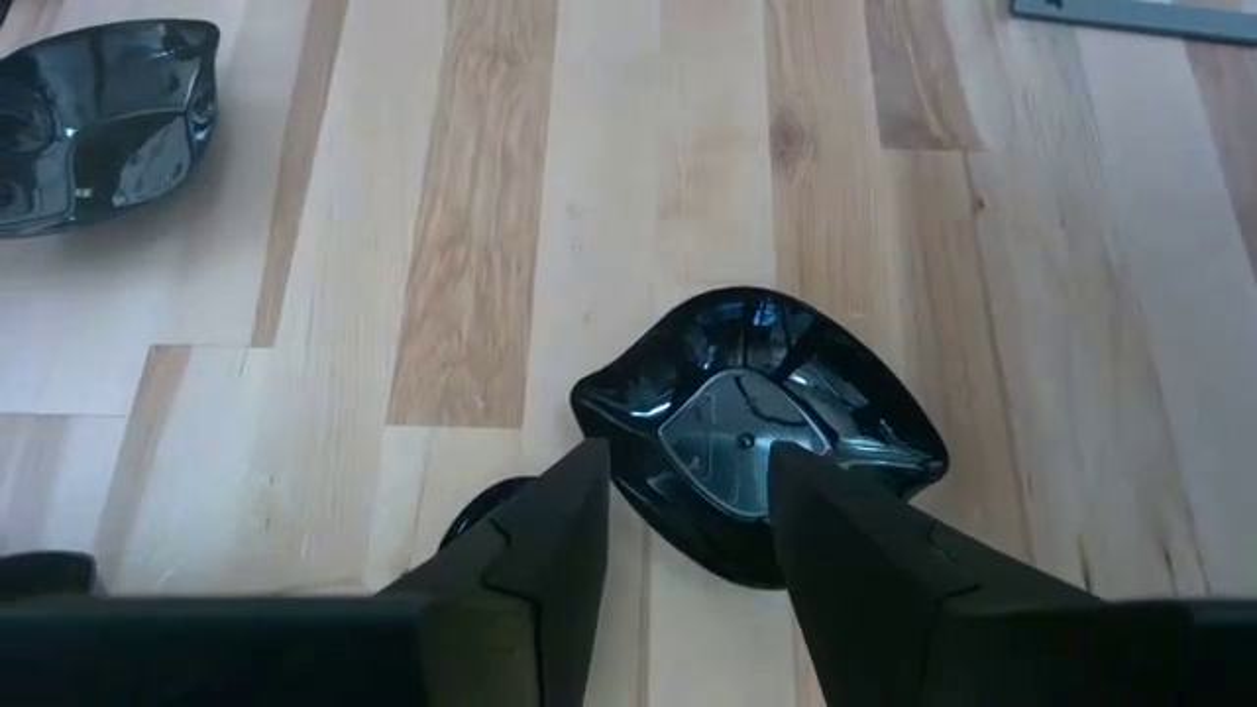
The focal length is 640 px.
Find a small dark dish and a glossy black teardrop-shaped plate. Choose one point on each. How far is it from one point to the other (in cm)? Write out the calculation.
Small dark dish: at (107, 87), depth ≈ 24.0 cm
Glossy black teardrop-shaped plate: at (743, 376), depth ≈ 18.7 cm
Difference across the image ≈ 25.5 cm
Depth difference = 24.0 - 18.7 = 5.3 cm
Straight-line distance = √(difference across the image² + depth difference²) = √(25.5² + 5.3²) = 26.0 cm
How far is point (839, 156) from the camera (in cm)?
24.8
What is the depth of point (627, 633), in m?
0.193
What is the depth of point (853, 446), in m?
0.184
